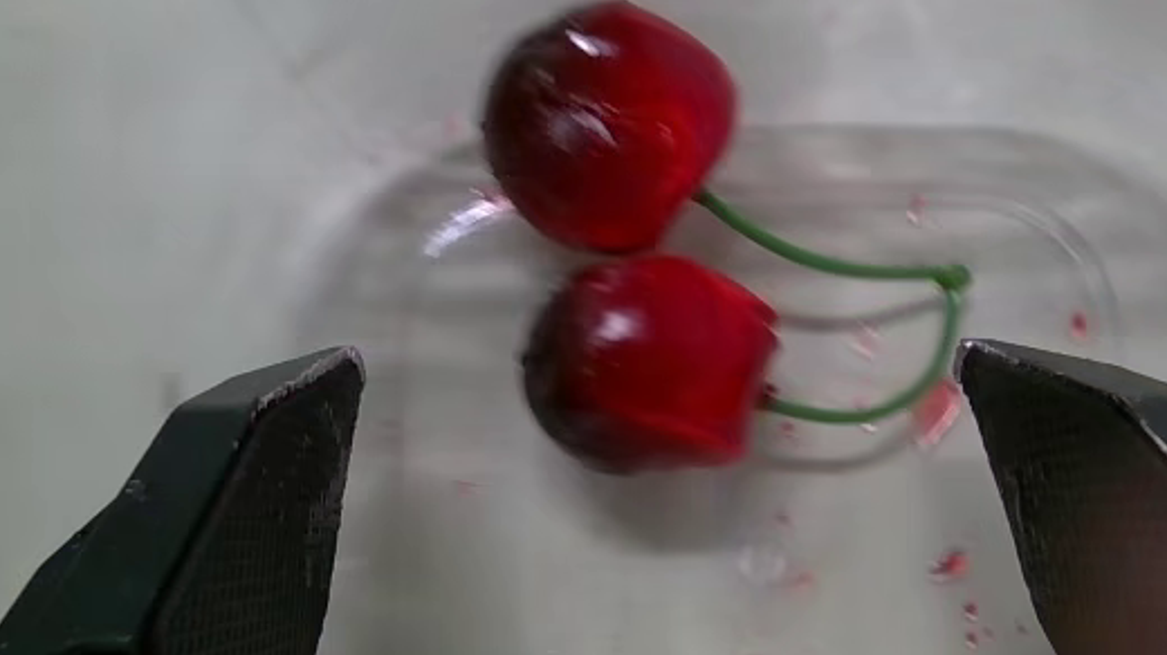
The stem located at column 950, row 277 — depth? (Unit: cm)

11.8

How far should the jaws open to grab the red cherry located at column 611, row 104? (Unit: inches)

1.2

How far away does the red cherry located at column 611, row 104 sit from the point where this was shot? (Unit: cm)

10.9

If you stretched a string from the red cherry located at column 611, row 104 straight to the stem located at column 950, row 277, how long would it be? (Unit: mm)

51

